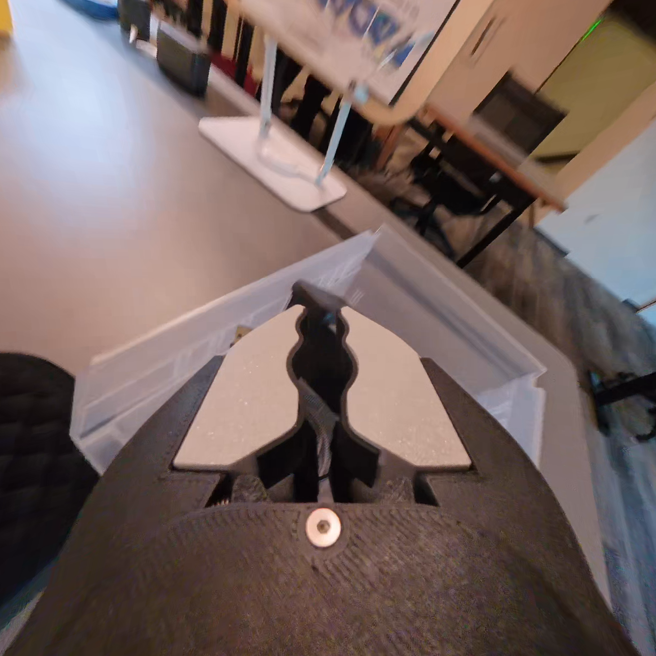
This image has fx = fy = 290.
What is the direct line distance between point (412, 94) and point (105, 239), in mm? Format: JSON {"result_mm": 362}
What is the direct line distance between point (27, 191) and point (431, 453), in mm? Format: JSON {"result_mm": 380}
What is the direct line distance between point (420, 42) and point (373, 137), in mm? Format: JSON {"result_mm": 2314}
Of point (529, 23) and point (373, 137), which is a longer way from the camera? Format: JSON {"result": "point (529, 23)"}
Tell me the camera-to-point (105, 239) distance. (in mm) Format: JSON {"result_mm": 264}
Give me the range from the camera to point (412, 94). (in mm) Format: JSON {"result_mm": 335}
